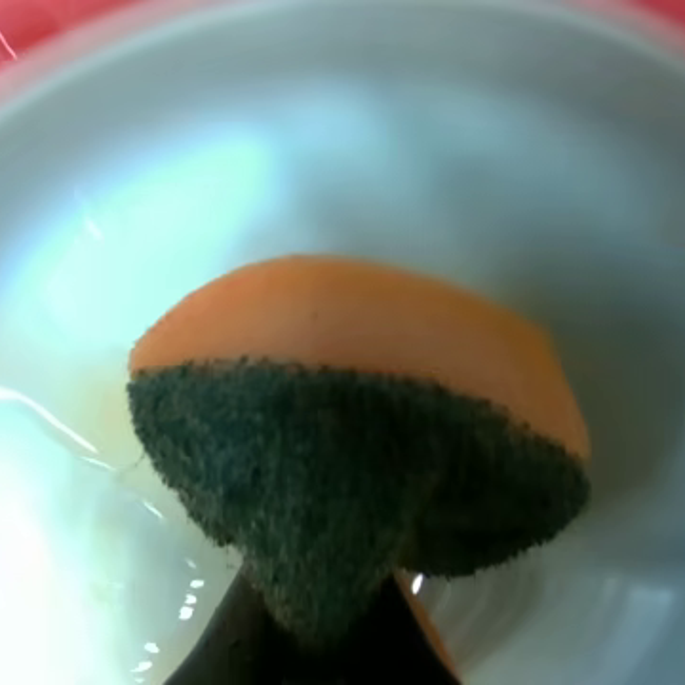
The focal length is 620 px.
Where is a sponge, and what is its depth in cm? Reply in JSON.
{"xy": [358, 421], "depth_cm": 6.8}
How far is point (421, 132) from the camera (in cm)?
9.1
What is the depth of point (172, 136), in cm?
8.5
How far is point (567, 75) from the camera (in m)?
0.091
